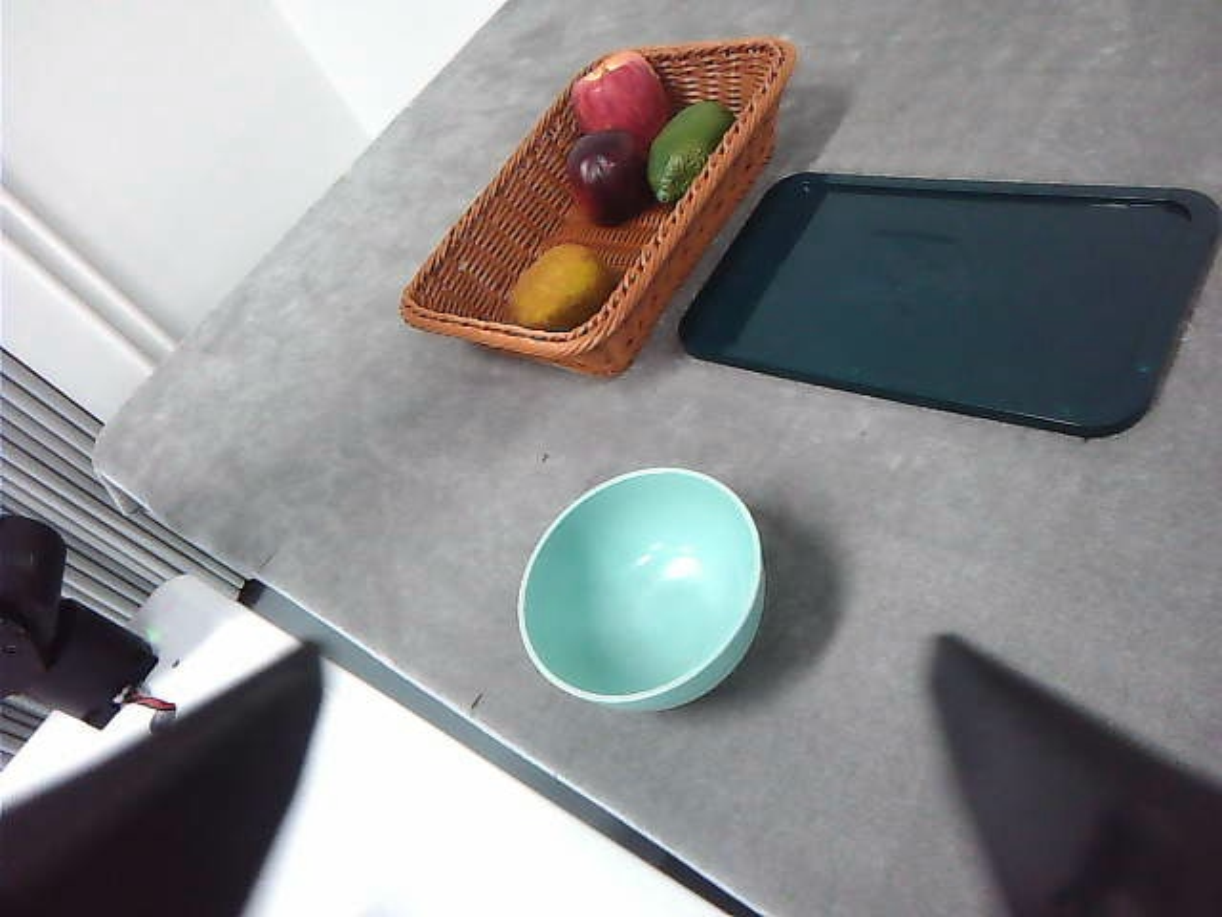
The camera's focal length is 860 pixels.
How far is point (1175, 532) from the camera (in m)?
0.366
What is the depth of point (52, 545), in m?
0.512
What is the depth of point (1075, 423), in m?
0.407
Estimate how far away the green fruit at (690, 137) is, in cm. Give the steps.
Physical size ~ 7.1 cm
Opposite edges: (651, 189), (717, 104)
Apparent size = sqrt((717 - 651)**2 + (189 - 104)**2) = 108 px
Distance from the camera = focal length * physical size / apparent size = 860 * 7.1 / 108 = 56.5 cm
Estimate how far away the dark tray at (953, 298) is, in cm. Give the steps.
Physical size ~ 27.0 cm
Opposite edges: (736, 238), (1186, 323)
Apparent size = sqrt((1186 - 736)**2 + (323 - 238)**2) = 458 px
Distance from the camera = focal length * physical size / apparent size = 860 * 27.0 / 458 = 50.7 cm
